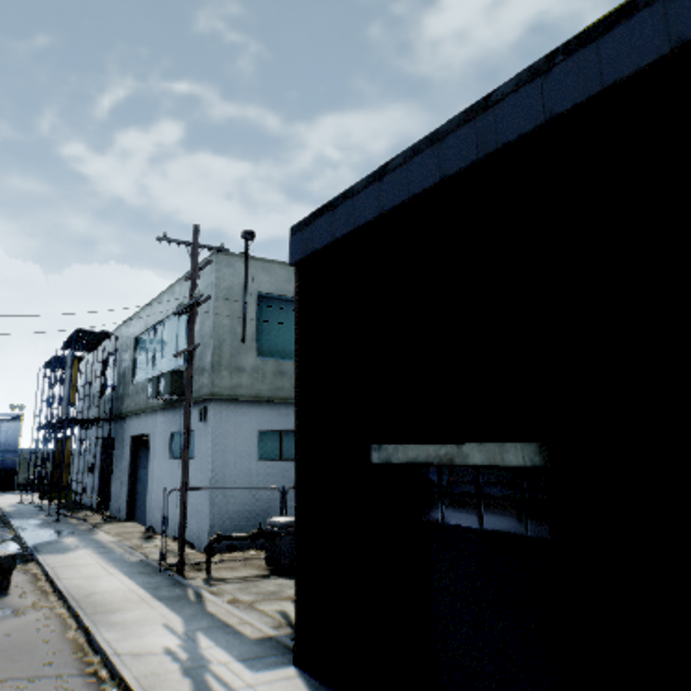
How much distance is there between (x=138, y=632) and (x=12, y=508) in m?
26.6

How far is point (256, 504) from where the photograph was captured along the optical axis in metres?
19.7

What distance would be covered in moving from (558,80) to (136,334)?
88.1 ft

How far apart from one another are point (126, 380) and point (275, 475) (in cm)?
1259

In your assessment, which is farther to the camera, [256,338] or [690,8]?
[256,338]

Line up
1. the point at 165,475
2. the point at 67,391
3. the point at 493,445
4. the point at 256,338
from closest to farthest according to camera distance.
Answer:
the point at 493,445 → the point at 256,338 → the point at 165,475 → the point at 67,391

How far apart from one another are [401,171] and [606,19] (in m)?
2.30

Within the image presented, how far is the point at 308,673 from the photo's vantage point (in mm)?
8997

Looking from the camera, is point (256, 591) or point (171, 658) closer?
point (171, 658)

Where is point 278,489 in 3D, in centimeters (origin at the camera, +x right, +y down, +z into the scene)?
(-216, 440, 1830)

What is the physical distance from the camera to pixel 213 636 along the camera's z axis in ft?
34.7

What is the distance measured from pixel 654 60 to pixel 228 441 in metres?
17.5

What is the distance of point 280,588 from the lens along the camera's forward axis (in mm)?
14557

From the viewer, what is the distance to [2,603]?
1299 centimetres

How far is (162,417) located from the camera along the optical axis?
24.0 metres

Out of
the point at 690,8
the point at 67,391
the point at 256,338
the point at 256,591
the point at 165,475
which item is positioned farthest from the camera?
the point at 67,391

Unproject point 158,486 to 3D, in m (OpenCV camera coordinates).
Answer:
(-7.65, 5.64, 23.46)

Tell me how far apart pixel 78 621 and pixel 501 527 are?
9.11 m

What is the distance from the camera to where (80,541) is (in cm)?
2079

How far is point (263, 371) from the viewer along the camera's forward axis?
67.1ft

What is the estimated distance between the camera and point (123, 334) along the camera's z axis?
30775 millimetres

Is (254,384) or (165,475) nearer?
(254,384)

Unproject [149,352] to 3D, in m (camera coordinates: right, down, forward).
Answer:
(-9.23, 0.33, 26.67)
